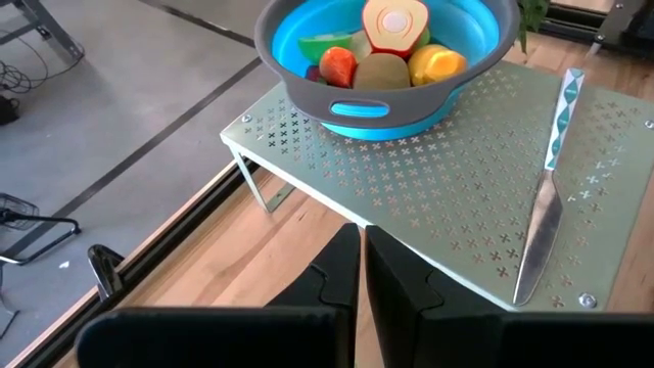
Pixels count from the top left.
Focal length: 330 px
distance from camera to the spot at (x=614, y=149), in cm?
About 25.2 cm
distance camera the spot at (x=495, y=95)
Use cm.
About 30.1 cm
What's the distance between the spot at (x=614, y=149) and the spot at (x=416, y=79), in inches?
About 6.3 in
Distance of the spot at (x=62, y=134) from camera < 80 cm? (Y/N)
N
